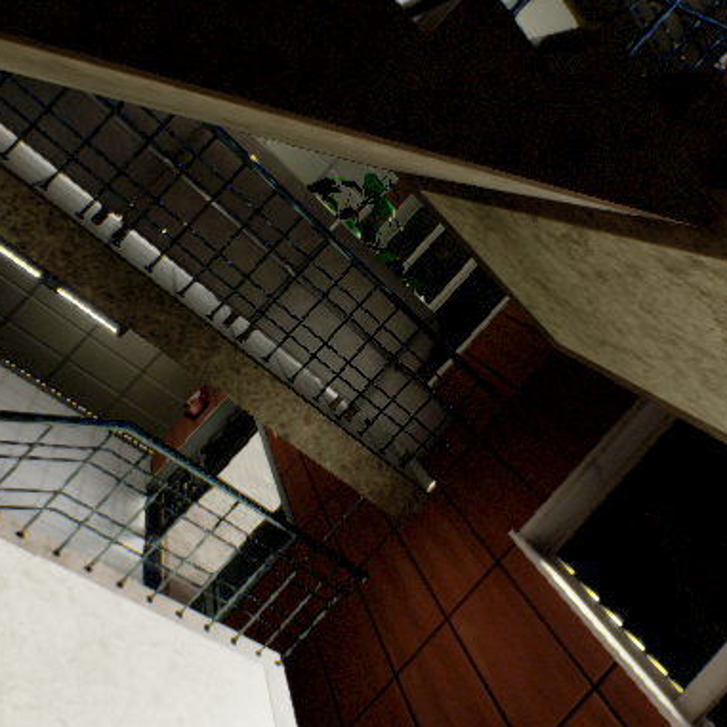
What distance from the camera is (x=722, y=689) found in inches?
116

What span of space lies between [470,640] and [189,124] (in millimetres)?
3670

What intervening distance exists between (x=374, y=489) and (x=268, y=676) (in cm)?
158

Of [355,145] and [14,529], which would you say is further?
[14,529]

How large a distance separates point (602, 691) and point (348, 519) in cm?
273

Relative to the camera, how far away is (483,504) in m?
4.50

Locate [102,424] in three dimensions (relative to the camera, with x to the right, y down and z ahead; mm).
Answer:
(-1608, 357, 3880)

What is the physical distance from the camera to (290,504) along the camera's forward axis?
6385 millimetres

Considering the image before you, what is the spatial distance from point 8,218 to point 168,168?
3.14 ft

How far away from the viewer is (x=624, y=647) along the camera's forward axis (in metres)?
3.38

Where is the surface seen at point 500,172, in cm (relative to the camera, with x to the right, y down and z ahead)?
(32, -45, 139)

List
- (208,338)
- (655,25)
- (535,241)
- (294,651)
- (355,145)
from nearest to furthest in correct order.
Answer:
1. (655,25)
2. (355,145)
3. (535,241)
4. (208,338)
5. (294,651)

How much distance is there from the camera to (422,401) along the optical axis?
499 centimetres

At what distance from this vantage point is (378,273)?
14.8ft

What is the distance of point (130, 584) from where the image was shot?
4.43 m

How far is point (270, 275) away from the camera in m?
4.26

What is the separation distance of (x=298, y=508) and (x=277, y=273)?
2.84 m

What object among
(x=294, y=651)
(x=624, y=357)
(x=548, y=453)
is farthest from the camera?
(x=294, y=651)

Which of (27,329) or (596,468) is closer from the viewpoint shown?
(596,468)

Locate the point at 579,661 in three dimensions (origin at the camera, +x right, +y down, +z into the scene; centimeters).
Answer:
(116, 157, 336)

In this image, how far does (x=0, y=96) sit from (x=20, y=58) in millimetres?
2223

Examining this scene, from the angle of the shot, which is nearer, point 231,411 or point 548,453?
point 548,453

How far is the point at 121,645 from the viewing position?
390 cm
